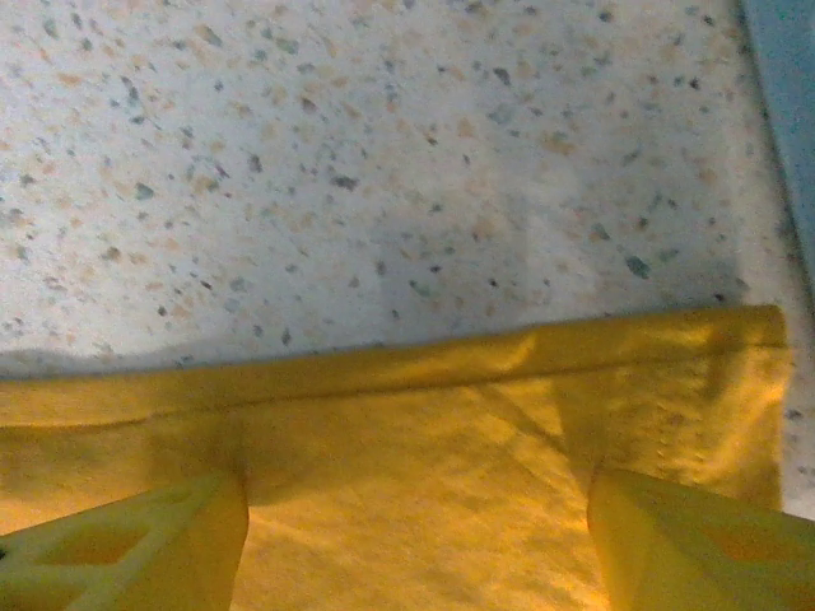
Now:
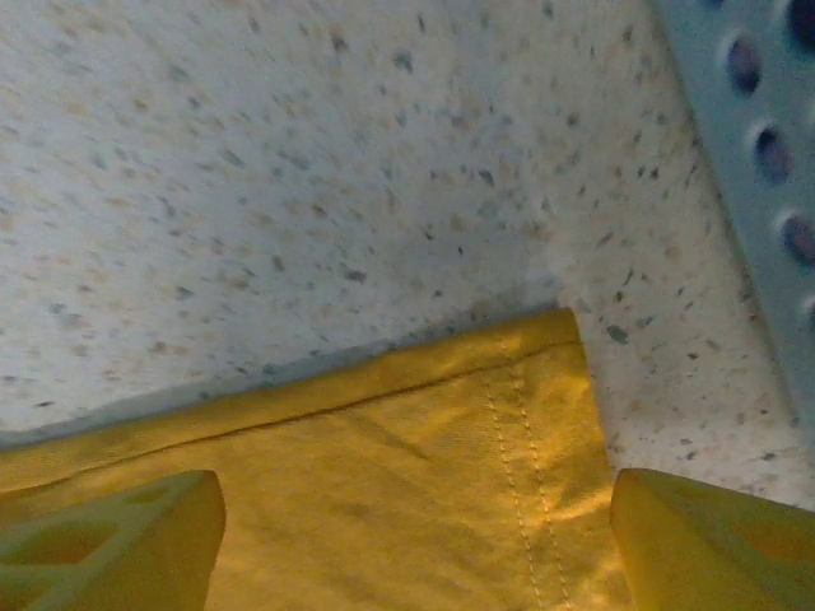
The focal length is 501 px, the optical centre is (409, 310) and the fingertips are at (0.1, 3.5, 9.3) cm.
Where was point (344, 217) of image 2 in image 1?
[335, 112]
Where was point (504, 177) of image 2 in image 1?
[524, 76]
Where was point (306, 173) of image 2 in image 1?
[294, 59]
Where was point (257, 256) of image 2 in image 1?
[231, 152]
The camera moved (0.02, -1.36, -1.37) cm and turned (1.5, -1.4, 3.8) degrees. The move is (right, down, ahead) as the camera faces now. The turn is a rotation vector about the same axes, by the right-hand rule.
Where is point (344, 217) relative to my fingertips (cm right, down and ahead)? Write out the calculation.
In image 1: (335, 112)
Lens distortion: small
Corrected for the turn = (335, 112) rotated by (-1.5, 1.4, -3.8) degrees = (336, 133)
Parallax in y = 133 - 217 = -84 px
Pixels from centre = 133 - 310 = -177 px
Depth = (focal length * move down - pixels from centre * move ahead) / parallax = (501 * (-1.36) - (-177) * (-1.37)) / (-84) = (-681.36 - 242.49) / (-84) = -923.85 / (-84) = 11.0 cm
Right of the camera = (x - centre x) * depth / focal length = (344 - 409) * 11.0 / 501 = -1.4 cm
Down from the camera = (y - centre y) * depth / focal length = (217 - 310) * 11.0 / 501 = -2.0 cm
From the fingertips = (right, down, depth) - fingertips = (-1.4, -2.0, 11.0) - (0.1, 3.5, 9.3) = (-1.5, -5.5, 1.7) cm
Is that point where the fingertips would close? no
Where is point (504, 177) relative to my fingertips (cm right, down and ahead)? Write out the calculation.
In image 1: (524, 76)
Lens distortion: small
Corrected for the turn = (524, 76) rotated by (-1.5, 1.4, -3.8) degrees = (520, 83)
Parallax in y = 83 - 177 = -94 px
Pixels from centre = 83 - 310 = -227 px
Depth = (focal length * move down - pixels from centre * move ahead) / parallax = (501 * (-1.36) - (-227) * (-1.37)) / (-94) = (-681.36 - 310.99) / (-94) = -992.35 / (-94) = 10.6 cm
Right of the camera = (x - centre x) * depth / focal length = (504 - 409) * 10.6 / 501 = 2.0 cm
Down from the camera = (y - centre y) * depth / focal length = (177 - 310) * 10.6 / 501 = -2.8 cm
From the fingertips = (right, down, depth) - fingertips = (2.0, -2.8, 10.6) - (0.1, 3.5, 9.3) = (1.9, -6.3, 1.3) cm
Is that point where the fingertips would close? no
